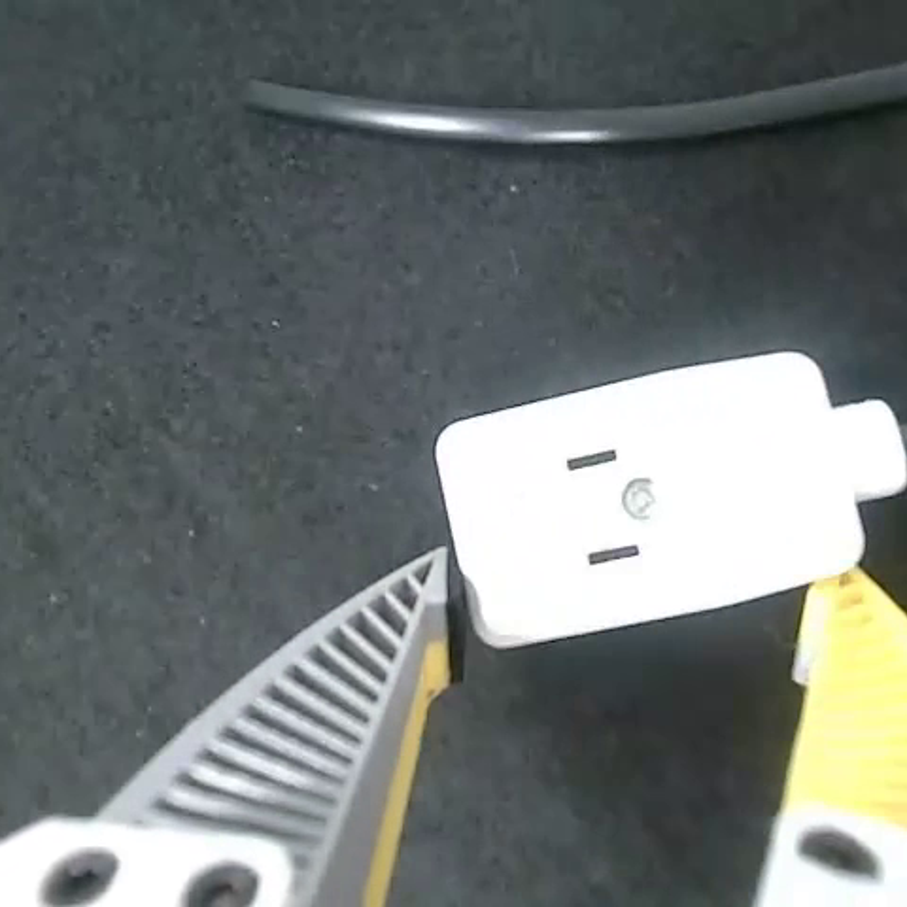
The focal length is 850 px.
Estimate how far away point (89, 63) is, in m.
0.22
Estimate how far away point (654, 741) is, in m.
0.15
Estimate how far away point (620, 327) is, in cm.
16.0
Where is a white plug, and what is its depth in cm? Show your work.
Pixel: (675, 492)
Endpoints: (455, 542), (901, 442)
Apparent size = √((901 − 455)² + (542 − 442)²) = 457 px
Physical size ≈ 6.3 cm
Distance from the camera = focal length × physical size / apparent size = 850 × 6.3 / 457 = 11.7 cm
